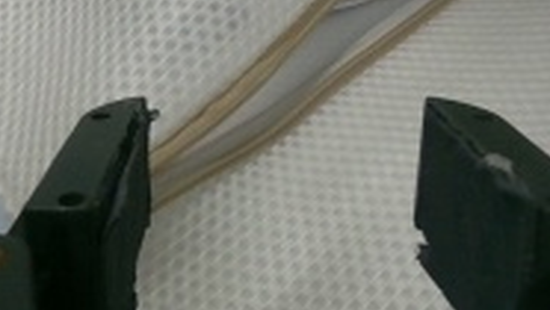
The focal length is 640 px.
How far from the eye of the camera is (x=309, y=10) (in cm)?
17.6

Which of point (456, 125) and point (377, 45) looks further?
point (377, 45)

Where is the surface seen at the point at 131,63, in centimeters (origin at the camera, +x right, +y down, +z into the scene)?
(-3.8, -2.4, 16.6)

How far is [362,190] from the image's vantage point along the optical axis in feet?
0.520

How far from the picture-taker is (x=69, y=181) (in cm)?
8.0

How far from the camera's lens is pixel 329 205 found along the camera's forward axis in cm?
15.7

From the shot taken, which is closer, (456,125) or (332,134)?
(456,125)

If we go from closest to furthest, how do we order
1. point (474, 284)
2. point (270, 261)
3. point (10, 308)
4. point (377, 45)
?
1. point (10, 308)
2. point (474, 284)
3. point (270, 261)
4. point (377, 45)

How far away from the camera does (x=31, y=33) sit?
17.5cm

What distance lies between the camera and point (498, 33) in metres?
0.188

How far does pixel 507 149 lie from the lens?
85 millimetres

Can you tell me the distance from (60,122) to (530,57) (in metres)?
0.130

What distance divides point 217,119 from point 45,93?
0.155ft

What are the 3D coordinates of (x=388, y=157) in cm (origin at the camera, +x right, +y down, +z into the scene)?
(2.8, 0.0, 16.5)

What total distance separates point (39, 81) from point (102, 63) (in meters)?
0.018

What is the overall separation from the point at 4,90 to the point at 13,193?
0.031 meters

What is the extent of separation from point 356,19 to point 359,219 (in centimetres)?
6.3

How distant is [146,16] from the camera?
0.168 metres

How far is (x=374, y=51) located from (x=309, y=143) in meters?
0.037

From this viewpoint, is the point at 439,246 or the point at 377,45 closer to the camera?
the point at 439,246

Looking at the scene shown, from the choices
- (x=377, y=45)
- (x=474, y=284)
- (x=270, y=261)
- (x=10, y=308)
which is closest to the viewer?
(x=10, y=308)

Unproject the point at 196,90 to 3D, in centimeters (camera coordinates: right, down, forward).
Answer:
(-2.0, -1.7, 16.4)

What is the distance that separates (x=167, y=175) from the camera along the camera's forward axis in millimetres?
158
